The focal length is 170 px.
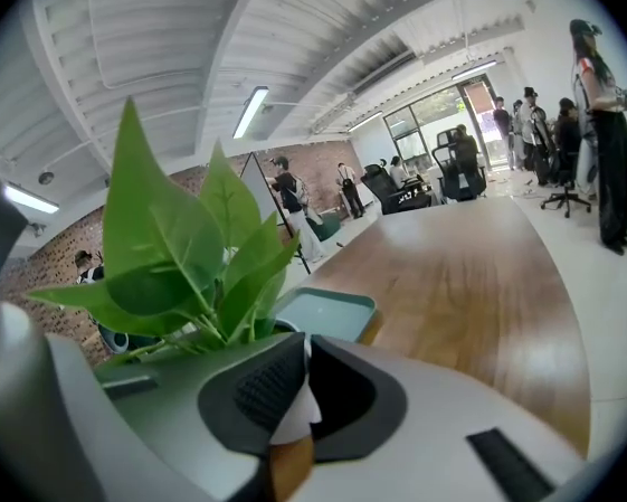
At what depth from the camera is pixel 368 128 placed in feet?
15.44

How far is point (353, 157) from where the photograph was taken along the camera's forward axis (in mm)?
5371

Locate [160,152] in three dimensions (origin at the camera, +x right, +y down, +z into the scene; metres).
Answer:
(-2.696, -1.737, 2.077)

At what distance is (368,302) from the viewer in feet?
1.02

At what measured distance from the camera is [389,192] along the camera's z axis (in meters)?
2.15

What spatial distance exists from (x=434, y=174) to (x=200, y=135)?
4.61 metres

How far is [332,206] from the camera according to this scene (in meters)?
4.65

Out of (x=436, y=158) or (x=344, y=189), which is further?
(x=344, y=189)

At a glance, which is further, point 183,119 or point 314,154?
point 314,154

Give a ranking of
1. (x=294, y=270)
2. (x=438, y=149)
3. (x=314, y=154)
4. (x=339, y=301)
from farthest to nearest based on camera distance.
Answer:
(x=314, y=154)
(x=294, y=270)
(x=438, y=149)
(x=339, y=301)

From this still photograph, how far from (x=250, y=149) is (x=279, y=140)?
2.962 feet

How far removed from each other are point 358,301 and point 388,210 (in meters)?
2.08

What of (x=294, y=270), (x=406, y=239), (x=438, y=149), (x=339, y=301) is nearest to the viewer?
(x=339, y=301)

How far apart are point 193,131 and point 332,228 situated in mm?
3398

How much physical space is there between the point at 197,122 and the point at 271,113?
1.51 metres

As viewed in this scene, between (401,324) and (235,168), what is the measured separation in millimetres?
3795

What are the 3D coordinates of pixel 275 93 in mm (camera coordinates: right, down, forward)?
(-643, -2773, 2273)

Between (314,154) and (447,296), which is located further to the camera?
(314,154)

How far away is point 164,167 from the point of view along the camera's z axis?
7.309 ft

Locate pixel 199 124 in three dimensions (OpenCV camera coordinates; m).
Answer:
(-1.717, -1.920, 1.887)

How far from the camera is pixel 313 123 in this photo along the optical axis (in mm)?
4084

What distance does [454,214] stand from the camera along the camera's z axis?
1.654ft

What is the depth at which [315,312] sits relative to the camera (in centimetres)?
36.3
